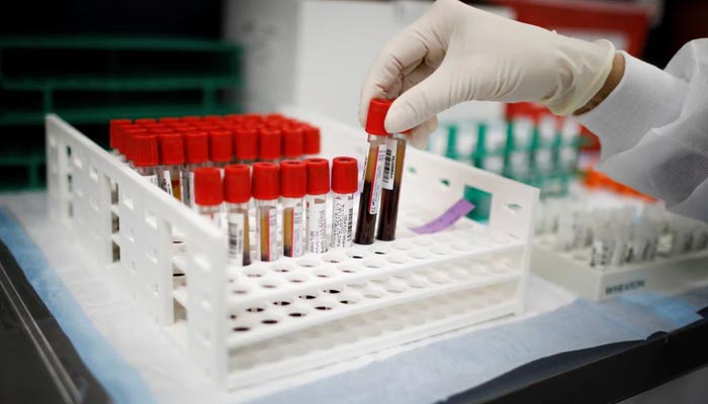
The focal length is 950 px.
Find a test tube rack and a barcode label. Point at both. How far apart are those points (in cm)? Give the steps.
Test tube rack: pixel (304, 287), depth ≈ 59.1 cm
Barcode label: pixel (377, 179), depth ≈ 66.6 cm
Difference across the image ≈ 8.4 cm
Depth difference = 66.6 - 59.1 = 7.5 cm
Total distance = √(difference across the image² + depth difference²) = √(8.4² + 7.5²) = 11.3 cm
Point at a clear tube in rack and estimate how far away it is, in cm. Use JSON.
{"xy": [372, 172], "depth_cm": 66.5}
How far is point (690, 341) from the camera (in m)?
0.673
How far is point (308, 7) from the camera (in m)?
0.944
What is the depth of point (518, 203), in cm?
68.6
